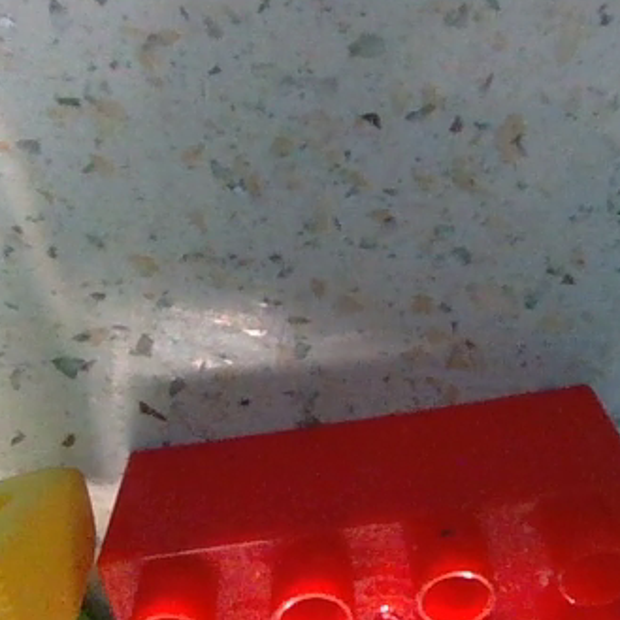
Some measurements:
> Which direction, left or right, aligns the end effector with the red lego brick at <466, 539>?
Right.
